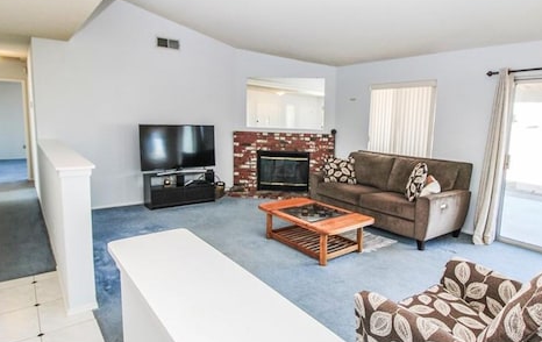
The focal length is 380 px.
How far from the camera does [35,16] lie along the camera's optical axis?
13.4 feet

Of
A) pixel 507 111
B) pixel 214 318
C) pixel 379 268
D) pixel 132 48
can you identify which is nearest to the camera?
pixel 214 318

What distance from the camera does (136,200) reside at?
6187 millimetres

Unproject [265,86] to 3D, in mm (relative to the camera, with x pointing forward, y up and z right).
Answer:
(7251, 1594, -83)

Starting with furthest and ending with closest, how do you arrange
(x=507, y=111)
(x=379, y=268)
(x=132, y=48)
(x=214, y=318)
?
(x=132, y=48), (x=507, y=111), (x=379, y=268), (x=214, y=318)

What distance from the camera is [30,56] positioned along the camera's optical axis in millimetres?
5529

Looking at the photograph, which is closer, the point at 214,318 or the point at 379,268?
the point at 214,318

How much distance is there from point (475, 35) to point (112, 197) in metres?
5.44

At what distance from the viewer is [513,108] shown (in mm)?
4334

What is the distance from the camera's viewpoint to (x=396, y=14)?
4177 millimetres

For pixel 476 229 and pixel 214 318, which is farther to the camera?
pixel 476 229

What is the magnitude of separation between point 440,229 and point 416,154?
170cm

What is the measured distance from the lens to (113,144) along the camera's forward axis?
5889 mm

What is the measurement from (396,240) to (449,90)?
2.20 metres

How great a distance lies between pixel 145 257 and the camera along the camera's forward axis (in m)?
1.14

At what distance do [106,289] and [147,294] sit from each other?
263 cm

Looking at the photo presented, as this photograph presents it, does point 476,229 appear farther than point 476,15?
Yes

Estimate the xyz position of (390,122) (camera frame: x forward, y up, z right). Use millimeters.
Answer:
(6114, 790, 1966)

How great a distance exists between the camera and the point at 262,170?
7.11 meters

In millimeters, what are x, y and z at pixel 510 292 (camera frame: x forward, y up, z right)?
(1959, -663, 1303)

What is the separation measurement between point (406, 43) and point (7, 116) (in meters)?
11.3

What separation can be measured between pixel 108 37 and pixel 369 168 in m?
4.21

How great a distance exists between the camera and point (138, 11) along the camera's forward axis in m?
5.85
